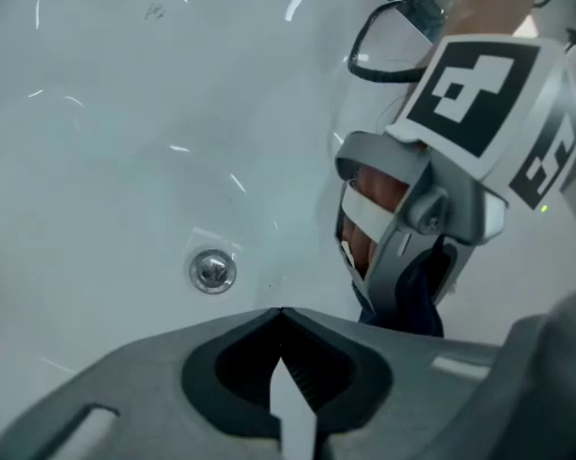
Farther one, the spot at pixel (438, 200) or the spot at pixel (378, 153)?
the spot at pixel (378, 153)
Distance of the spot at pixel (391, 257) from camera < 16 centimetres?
yes
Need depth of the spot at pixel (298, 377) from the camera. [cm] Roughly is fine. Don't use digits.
nine centimetres
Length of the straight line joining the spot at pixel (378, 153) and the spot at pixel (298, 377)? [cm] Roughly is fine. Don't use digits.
fifteen centimetres
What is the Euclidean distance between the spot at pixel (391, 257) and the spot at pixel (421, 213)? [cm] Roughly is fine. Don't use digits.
three centimetres
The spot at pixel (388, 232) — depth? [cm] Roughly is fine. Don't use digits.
eight centimetres
